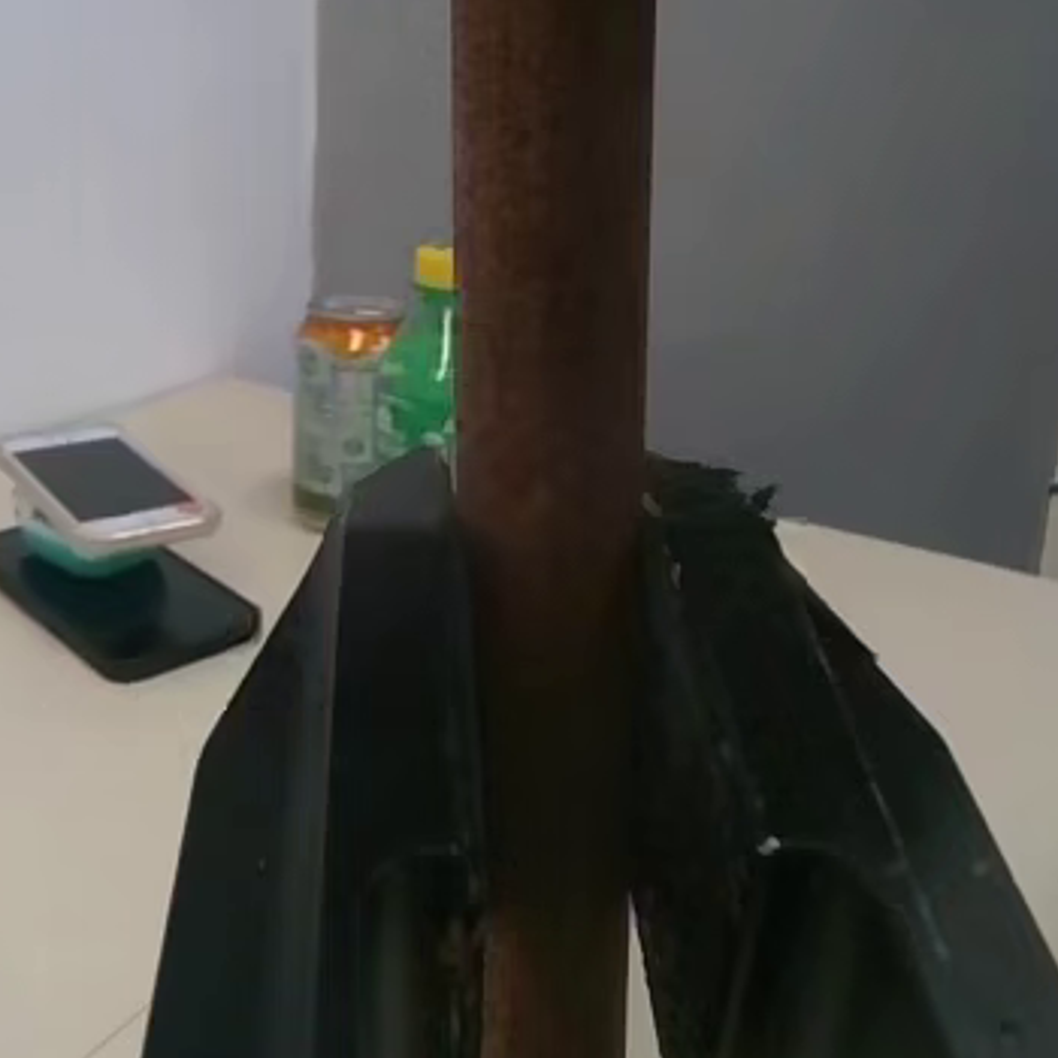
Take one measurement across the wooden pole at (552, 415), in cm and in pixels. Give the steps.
True size ≈ 1.2 cm
Opposite edges: (460, 415), (642, 415)
Apparent size = 642 - 460 = 182 px
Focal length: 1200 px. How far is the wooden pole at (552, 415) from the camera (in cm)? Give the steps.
Depth = focal length × true size / apparent size = 1200 × 1.2 / 182 = 7.9 cm
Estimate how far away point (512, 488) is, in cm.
7.6
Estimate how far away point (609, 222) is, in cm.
7.5
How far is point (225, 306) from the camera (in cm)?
78.5
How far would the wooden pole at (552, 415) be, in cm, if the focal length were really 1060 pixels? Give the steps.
Depth = focal length × true size / apparent size = 1060 × 1.2 / 182 = 7.0 cm
